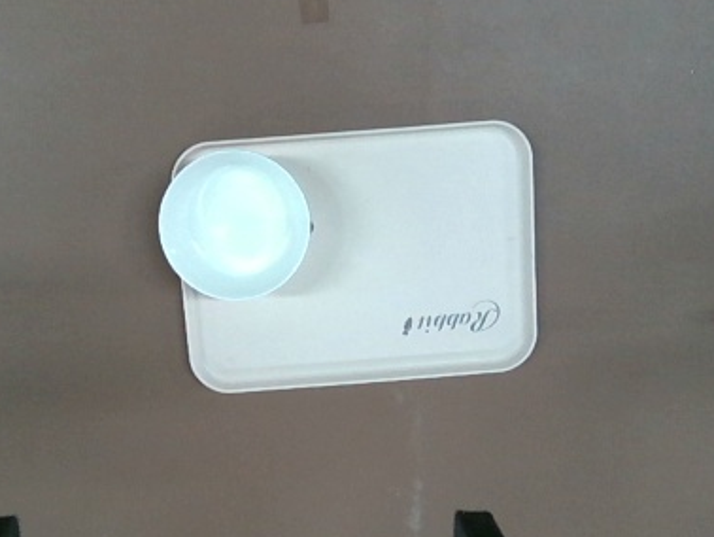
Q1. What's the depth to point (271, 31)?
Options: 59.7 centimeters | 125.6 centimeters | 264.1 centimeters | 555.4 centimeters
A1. 59.7 centimeters

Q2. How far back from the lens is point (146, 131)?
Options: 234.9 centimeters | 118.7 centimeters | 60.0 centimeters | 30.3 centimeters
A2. 60.0 centimeters

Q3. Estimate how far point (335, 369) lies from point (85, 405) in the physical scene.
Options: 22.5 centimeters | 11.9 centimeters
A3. 22.5 centimeters

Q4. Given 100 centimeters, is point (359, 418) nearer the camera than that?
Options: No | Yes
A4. Yes

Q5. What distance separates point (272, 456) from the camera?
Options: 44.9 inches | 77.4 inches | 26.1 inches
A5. 26.1 inches

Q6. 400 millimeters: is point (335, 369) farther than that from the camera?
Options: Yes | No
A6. Yes

